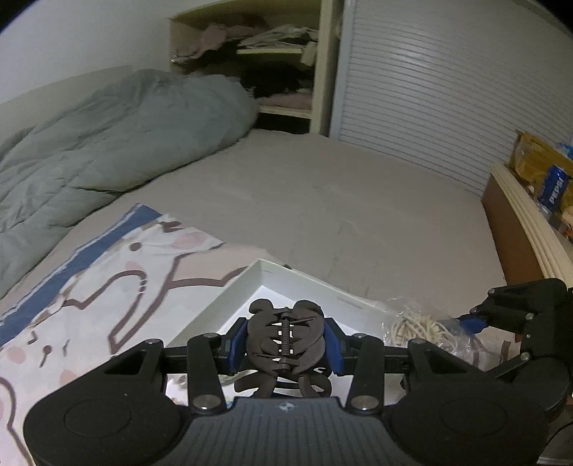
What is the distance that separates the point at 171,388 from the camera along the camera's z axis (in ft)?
0.844

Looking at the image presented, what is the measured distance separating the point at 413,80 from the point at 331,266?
2.471 feet

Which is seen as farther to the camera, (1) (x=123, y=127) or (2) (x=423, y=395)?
(1) (x=123, y=127)

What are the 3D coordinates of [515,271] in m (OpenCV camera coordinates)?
(0.456, 0.020, 0.386)

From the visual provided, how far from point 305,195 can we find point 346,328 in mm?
385

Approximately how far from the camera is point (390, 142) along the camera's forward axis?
33.78 inches

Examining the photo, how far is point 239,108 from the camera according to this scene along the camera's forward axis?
0.875 metres

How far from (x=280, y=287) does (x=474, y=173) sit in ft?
2.748

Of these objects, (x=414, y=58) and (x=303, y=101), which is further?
(x=303, y=101)

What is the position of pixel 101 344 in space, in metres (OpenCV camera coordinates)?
(-0.250, 0.111, 0.286)

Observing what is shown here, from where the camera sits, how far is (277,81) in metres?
1.037

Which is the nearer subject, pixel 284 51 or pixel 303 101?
pixel 284 51

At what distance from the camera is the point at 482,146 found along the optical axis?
664 millimetres

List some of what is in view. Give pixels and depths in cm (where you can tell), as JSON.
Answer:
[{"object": "patterned cloth", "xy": [90, 272], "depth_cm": 36.9}, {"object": "Pepsi can", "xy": [553, 186]}, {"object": "white box", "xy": [229, 294], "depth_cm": 32.9}, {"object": "bed", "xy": [340, 201], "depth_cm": 61.6}]

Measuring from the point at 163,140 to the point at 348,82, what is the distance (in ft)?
2.216

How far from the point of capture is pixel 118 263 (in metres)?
0.394

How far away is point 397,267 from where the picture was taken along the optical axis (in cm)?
45.2

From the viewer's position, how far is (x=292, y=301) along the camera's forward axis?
1.200 ft
